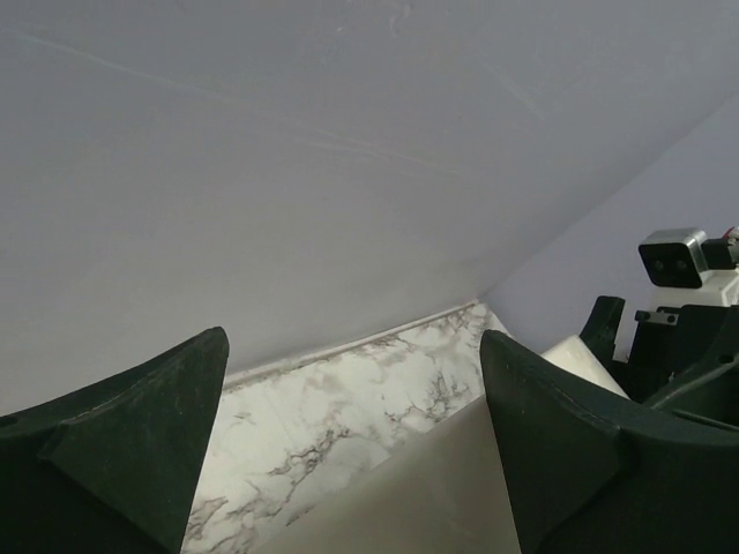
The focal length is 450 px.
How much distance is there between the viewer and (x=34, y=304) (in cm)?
17.8

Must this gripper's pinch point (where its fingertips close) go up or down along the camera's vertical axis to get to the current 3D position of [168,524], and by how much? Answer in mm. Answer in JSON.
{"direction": "down", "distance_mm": 39}

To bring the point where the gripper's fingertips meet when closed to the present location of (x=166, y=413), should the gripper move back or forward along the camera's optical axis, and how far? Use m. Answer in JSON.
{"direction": "back", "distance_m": 0.044}

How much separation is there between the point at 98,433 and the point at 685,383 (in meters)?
0.30

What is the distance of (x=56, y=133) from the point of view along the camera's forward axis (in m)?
0.12

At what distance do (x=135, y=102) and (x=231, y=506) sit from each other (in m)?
0.27

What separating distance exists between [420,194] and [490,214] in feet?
0.55

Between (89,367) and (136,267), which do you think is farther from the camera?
(89,367)

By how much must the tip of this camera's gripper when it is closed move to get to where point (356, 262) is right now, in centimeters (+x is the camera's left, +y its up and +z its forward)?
(0.7, 3.4, 20.2)

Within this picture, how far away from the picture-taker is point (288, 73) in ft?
0.51

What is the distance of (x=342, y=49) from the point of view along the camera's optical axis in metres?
0.16

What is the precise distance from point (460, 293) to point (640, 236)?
1.098 ft

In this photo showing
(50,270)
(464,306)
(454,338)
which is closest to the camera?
(50,270)

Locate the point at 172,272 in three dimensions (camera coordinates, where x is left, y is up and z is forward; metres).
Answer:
(0.096, 0.005, 0.217)

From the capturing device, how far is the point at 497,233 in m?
0.54

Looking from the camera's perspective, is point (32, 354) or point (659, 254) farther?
point (659, 254)

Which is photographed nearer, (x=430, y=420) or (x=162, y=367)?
(x=162, y=367)

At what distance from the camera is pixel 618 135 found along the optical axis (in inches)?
19.02

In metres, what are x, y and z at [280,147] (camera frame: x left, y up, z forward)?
(0.038, 0.056, 0.186)

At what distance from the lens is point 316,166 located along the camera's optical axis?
0.21m

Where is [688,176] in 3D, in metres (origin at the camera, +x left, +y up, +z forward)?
(-0.509, 0.172, 0.722)

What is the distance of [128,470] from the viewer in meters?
0.09

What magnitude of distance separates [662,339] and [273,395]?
317 mm

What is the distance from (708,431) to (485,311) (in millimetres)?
807

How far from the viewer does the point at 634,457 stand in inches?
2.50

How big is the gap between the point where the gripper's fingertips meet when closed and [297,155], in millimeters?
92

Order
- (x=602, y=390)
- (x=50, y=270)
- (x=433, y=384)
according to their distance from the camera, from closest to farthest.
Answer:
(x=602, y=390), (x=50, y=270), (x=433, y=384)
